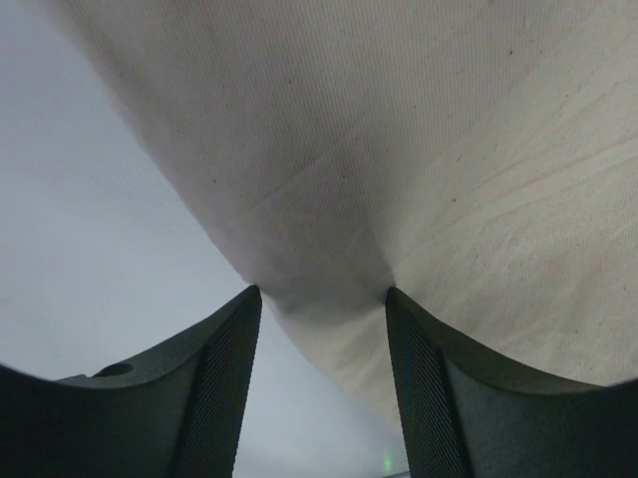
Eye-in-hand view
(1) I'm trying to tell which is farther from the camera, point (76, 356) or point (429, 457). Answer in a sentence.
Solution: It would be point (76, 356).
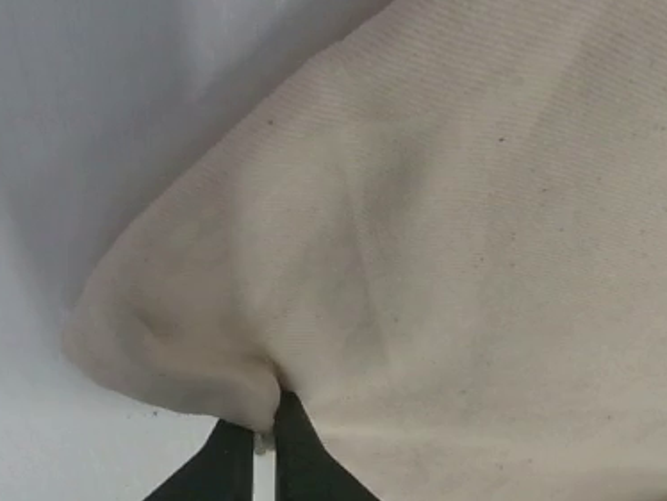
(2) I'm trying to tell which is farther from the camera, point (601, 403) or point (553, 49). Answer in a sentence.
Solution: It would be point (601, 403).
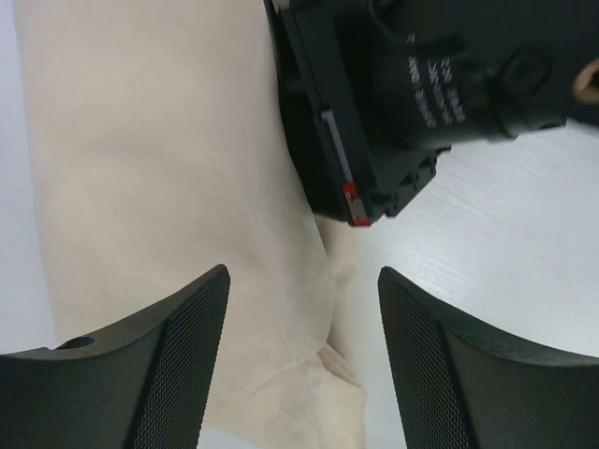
(3) I'm trying to tell which is farther from the camera, point (559, 145) or point (179, 352). Answer in a sentence.
Solution: It would be point (559, 145).
